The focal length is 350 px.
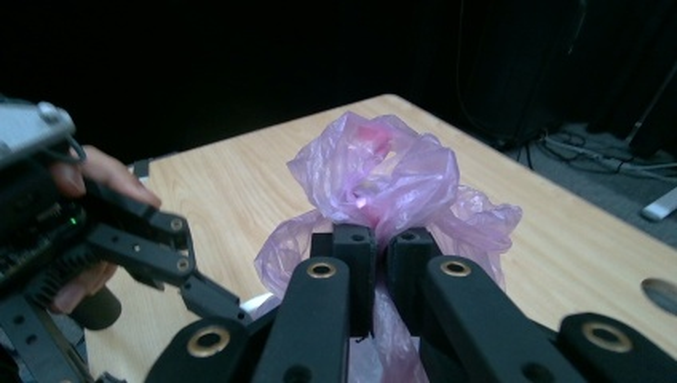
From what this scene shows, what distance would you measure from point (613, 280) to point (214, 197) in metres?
0.49

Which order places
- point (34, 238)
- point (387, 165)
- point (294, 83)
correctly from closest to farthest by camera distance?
point (387, 165), point (34, 238), point (294, 83)

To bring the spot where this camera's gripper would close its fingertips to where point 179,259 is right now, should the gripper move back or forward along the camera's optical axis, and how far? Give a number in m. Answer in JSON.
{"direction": "forward", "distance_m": 0.048}

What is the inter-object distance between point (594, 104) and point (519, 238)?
2.04 m

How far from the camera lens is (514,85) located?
152.3cm

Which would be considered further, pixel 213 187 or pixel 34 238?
pixel 213 187

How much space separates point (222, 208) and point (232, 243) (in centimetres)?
6.5

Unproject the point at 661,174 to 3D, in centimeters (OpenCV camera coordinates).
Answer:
(156.3, -8.0, 166.4)

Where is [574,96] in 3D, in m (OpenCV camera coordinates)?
(1.261, -0.506, 1.839)

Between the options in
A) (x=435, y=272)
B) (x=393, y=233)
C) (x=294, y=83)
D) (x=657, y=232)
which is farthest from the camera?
(x=657, y=232)

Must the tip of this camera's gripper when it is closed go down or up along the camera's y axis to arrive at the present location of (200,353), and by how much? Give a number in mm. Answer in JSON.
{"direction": "down", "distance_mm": 18}

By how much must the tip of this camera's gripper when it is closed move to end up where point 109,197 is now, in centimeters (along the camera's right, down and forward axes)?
(-12.0, -0.4, 5.5)

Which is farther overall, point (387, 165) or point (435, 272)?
point (387, 165)

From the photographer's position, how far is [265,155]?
55.1 cm

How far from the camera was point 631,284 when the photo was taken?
382 mm

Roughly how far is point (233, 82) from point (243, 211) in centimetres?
73.5

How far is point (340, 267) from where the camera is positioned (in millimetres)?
72

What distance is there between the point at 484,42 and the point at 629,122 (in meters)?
1.04

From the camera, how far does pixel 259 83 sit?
44.11 inches

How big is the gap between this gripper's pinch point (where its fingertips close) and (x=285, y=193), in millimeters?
377

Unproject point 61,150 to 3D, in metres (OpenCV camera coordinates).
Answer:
(-0.125, -0.018, 0.156)

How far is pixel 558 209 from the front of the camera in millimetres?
474

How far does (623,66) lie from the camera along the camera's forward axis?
5.857ft

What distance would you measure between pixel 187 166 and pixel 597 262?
559 millimetres

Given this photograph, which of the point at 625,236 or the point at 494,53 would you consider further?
the point at 494,53

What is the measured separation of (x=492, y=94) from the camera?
1.60 metres

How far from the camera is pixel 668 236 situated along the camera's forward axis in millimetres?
1369
